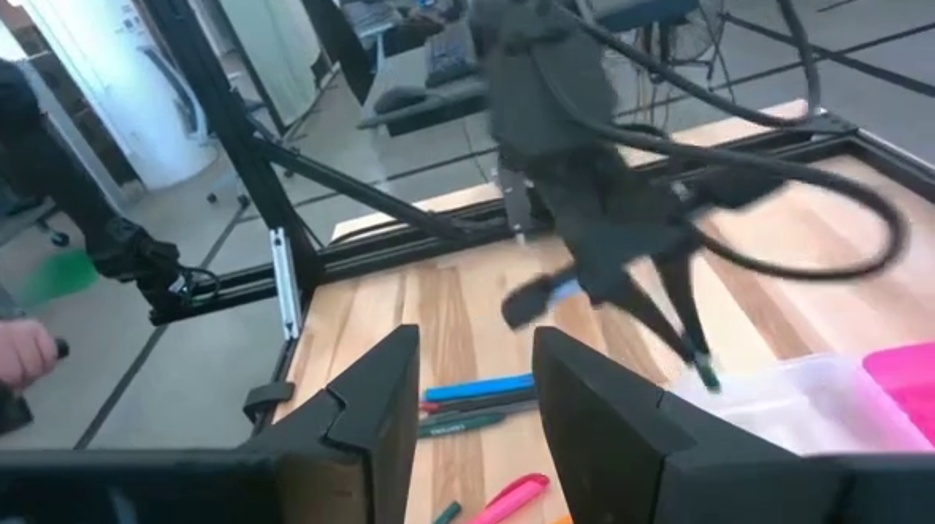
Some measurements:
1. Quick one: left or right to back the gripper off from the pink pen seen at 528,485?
left
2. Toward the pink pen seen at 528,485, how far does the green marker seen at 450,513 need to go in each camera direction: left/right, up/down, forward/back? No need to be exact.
0.06 meters right, then 0.03 meters up, then 0.01 meters back
